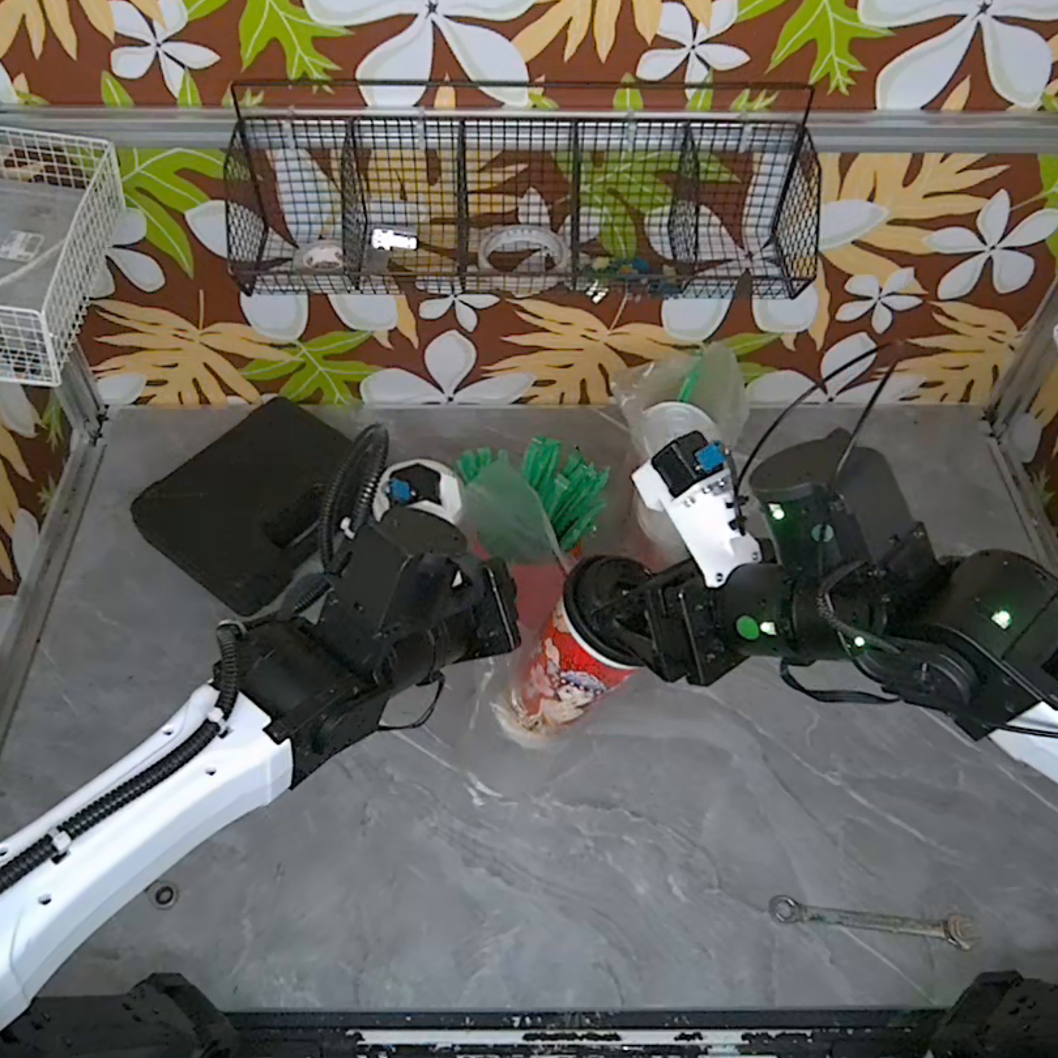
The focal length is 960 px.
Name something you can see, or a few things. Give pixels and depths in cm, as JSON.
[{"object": "black wire basket", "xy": [653, 187], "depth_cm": 98.3}, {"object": "metal wrench", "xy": [784, 908], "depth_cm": 84.9}]
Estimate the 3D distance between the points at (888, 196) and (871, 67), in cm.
15.9
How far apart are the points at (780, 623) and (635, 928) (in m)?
0.423
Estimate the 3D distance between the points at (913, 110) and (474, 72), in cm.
43.6
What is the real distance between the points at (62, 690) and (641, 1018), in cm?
64.4
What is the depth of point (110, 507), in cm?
114.9
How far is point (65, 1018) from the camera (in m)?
0.543
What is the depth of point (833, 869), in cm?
87.3
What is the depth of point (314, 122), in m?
0.925
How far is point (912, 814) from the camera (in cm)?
90.5
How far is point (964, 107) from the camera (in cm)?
95.0
